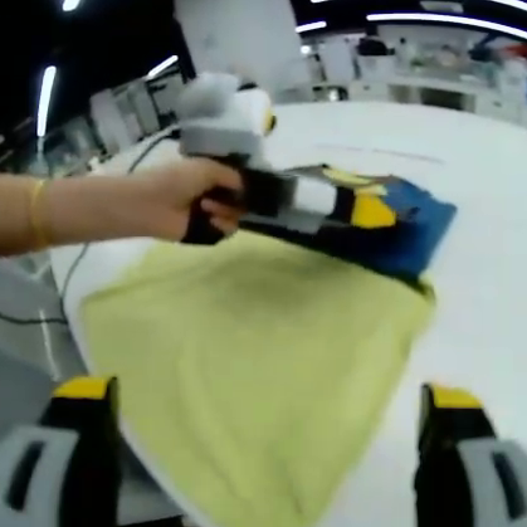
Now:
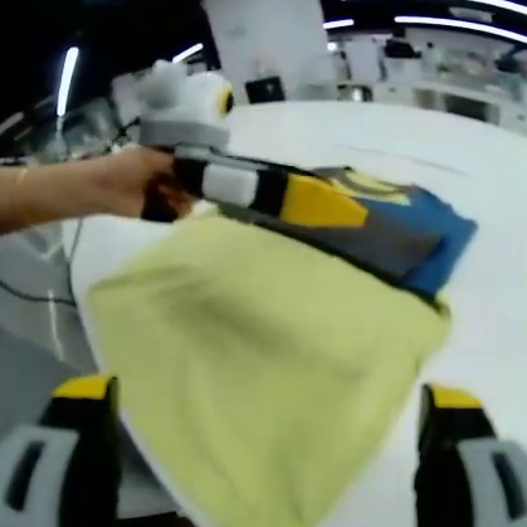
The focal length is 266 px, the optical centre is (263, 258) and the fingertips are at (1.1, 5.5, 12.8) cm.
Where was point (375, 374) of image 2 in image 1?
[364, 362]
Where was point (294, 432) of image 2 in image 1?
[289, 427]
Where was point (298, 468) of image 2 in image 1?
[294, 466]
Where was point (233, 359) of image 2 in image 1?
[227, 357]
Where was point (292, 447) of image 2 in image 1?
[288, 444]
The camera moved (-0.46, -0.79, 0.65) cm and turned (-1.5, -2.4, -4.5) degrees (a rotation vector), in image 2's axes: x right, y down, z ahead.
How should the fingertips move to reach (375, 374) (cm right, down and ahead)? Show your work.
Match in image 1: (364, 362)
Lens distortion: too large to triangulate
Depth: about 16.6 cm
Right of the camera: about 8.1 cm
Down from the camera: about 8.3 cm
Offset = (right, down, depth) - fingertips = (8.1, 8.3, 16.6) - (1.1, 5.5, 12.8) = (7.0, 2.8, 3.8) cm
Between the fingers? no
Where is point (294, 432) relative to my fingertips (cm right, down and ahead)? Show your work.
Match in image 1: (289, 427)
Lens distortion: too large to triangulate
Depth: about 15.0 cm
Right of the camera: about 2.1 cm
Down from the camera: about 11.7 cm
Offset = (right, down, depth) - fingertips = (2.1, 11.7, 15.0) - (1.1, 5.5, 12.8) = (1.0, 6.2, 2.2) cm
Between the fingers? no
